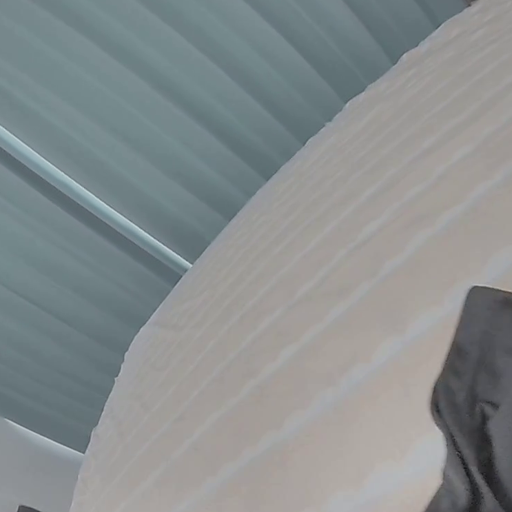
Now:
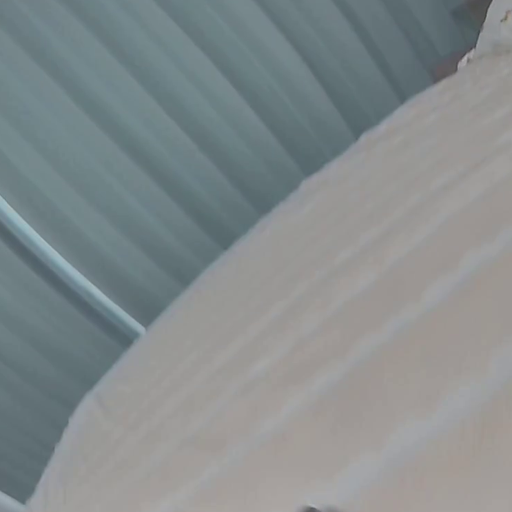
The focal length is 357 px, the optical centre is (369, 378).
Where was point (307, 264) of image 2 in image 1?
[390, 155]
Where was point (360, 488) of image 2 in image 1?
[510, 268]
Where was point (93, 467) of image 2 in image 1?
[176, 371]
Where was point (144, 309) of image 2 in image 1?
[188, 244]
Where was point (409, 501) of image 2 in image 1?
out of view
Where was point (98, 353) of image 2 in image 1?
[145, 293]
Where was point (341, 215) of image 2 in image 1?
[412, 116]
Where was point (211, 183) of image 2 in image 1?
[249, 114]
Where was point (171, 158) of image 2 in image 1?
[207, 92]
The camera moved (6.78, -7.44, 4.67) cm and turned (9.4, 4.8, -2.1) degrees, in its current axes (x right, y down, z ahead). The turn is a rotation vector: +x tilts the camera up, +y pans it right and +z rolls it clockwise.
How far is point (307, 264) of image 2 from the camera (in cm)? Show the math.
Match in image 1: (390, 155)
Lens distortion: too large to triangulate
Depth ≈ 37.8 cm
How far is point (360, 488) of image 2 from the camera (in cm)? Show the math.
Match in image 1: (510, 268)
Lens distortion: too large to triangulate
Depth ≈ 15.2 cm
